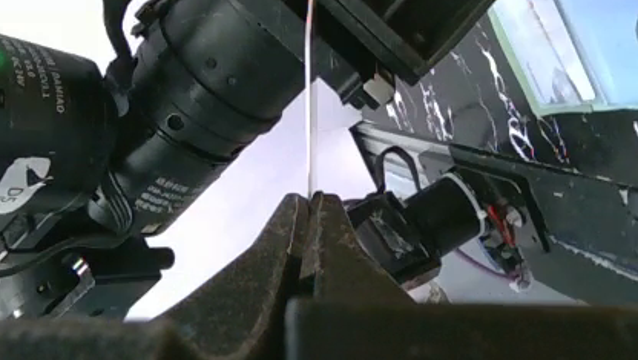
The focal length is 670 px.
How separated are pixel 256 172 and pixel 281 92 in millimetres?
635

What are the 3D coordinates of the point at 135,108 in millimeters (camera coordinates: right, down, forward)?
(-67, -27, 243)

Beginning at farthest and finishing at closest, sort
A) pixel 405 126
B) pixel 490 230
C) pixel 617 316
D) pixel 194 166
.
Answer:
pixel 405 126
pixel 490 230
pixel 194 166
pixel 617 316

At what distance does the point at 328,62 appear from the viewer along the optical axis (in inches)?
8.33

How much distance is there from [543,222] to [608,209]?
0.09m

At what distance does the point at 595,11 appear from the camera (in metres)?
0.31

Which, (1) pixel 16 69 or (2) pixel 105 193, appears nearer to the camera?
(1) pixel 16 69

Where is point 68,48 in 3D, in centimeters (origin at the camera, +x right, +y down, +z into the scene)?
(-29.6, -15.7, 78.6)

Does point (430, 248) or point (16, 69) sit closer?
point (16, 69)

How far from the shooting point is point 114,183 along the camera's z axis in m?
0.25

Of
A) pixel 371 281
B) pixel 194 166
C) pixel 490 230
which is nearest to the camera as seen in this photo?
pixel 371 281

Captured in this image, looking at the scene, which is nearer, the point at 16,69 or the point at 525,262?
the point at 16,69

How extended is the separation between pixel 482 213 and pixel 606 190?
0.17 metres

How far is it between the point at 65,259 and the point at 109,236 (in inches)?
0.80

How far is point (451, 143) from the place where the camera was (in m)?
0.60

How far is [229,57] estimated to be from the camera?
0.23m

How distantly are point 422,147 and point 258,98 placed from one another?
0.47 meters

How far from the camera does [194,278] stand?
86.3cm

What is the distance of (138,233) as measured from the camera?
271 mm

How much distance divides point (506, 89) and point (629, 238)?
0.414 ft

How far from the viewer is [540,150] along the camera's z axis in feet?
1.49

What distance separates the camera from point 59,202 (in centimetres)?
23.4

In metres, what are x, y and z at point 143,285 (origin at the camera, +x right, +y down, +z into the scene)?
(-0.073, 0.043, 0.283)
